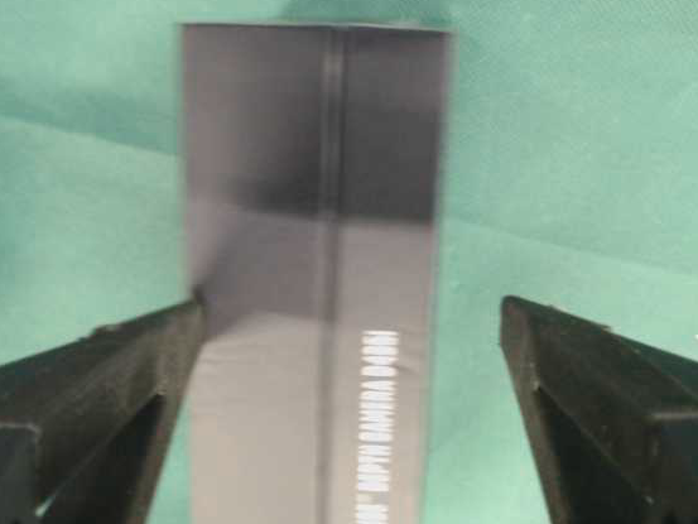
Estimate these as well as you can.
How far into the scene is the dark box at (x=313, y=287), counting from the camera? A rough figure will do. Don't use digits.
Answer: one hundred sixty-nine millimetres
Depth of the spot at (x=624, y=81) from the viewer? A rough figure will do. Don't use digits.
Answer: two hundred thirty-five millimetres
Let me know whether the spot at (x=189, y=4) is farther from the camera than 500 millimetres. Answer yes or no.
Answer: no
Estimate how far from the lens the spot at (x=620, y=144) is. A rough figure will do. Don't use digits.
Answer: two hundred forty millimetres
The spot at (x=477, y=94) is how far from the camera? A rough figure will do. Don't use digits.
Answer: two hundred forty-two millimetres
Work out how far the spot at (x=147, y=235) is from the camera's viewpoint. A rough figure will do. Don't use digits.
Answer: two hundred sixty-seven millimetres
dist the spot at (x=147, y=235) to the dark box at (x=313, y=287)? A rough figure will do. Don't use digits.
Answer: one hundred fifteen millimetres
